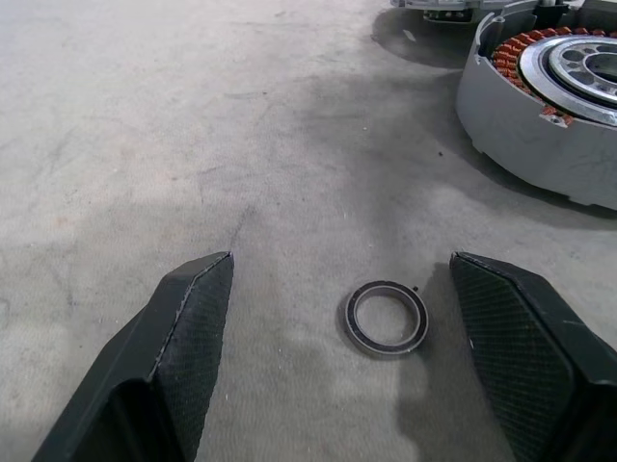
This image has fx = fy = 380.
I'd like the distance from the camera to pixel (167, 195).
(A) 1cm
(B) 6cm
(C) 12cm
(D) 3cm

(C)

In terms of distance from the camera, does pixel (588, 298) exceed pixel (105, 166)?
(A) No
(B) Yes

(A)

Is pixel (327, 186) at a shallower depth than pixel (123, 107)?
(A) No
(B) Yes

(B)

